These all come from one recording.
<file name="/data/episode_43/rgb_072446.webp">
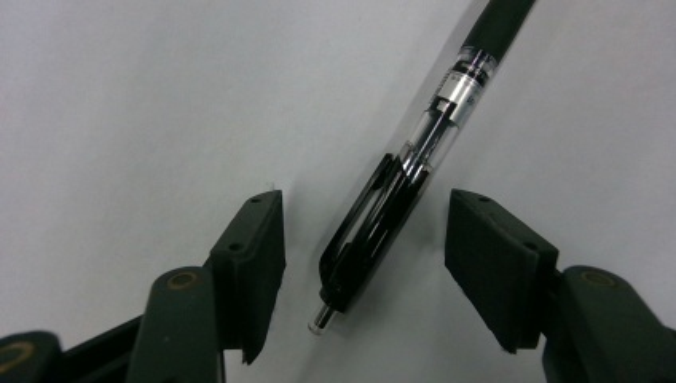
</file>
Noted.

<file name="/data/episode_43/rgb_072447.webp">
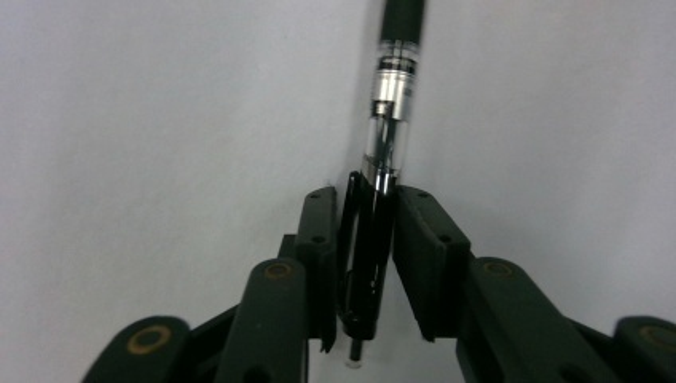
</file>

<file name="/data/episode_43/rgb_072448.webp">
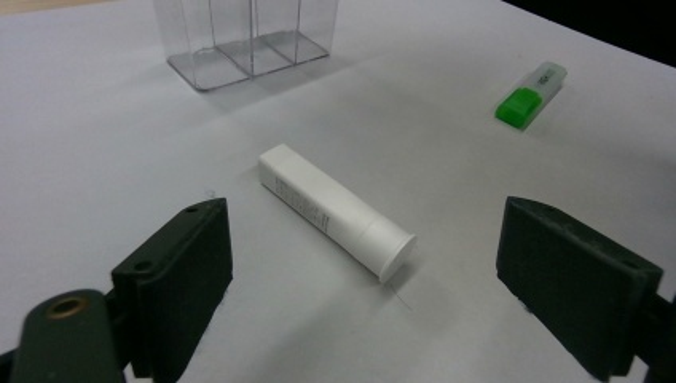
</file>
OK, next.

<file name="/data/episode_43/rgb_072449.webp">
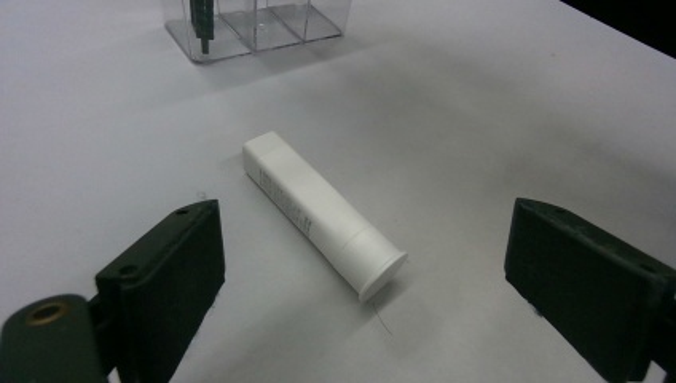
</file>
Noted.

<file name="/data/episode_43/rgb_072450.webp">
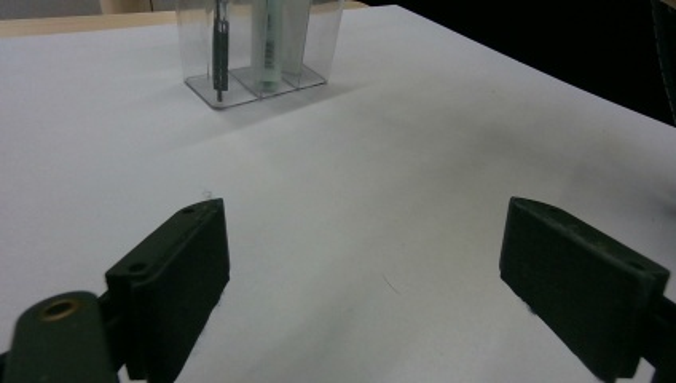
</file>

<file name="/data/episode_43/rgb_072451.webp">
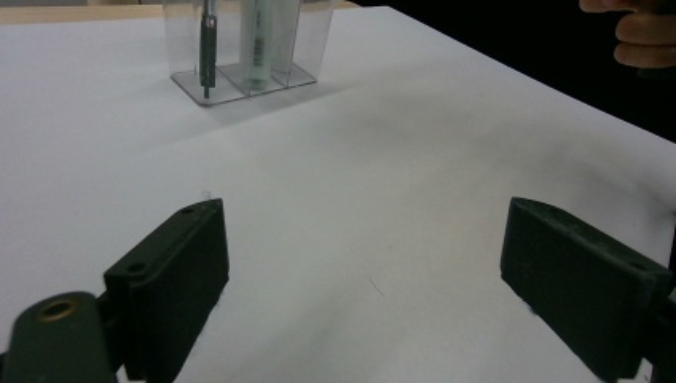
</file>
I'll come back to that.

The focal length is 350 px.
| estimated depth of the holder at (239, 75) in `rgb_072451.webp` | 273 millimetres. |
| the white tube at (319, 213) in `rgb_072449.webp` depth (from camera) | 143 millimetres. |
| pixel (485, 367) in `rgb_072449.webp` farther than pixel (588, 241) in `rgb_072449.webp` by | 65 millimetres. |
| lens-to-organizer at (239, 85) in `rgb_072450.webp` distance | 274 millimetres. |
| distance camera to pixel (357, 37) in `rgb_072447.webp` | 101 millimetres. |
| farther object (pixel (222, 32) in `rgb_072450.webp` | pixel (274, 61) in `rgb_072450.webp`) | Pixel (274, 61) in `rgb_072450.webp`. |
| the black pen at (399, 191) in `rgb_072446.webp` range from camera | 103 millimetres. |
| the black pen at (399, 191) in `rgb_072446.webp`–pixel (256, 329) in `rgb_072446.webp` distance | 56 millimetres. |
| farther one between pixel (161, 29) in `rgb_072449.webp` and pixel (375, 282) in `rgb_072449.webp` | Pixel (161, 29) in `rgb_072449.webp`. |
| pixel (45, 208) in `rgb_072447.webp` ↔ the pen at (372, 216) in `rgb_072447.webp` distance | 105 millimetres. |
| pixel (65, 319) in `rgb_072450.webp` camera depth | 56 millimetres. |
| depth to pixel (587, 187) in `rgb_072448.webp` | 234 millimetres. |
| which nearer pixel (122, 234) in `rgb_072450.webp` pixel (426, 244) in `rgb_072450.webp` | Pixel (122, 234) in `rgb_072450.webp`. |
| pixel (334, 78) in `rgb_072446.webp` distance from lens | 108 millimetres. |
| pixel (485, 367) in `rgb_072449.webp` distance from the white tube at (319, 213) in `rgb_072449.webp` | 91 millimetres. |
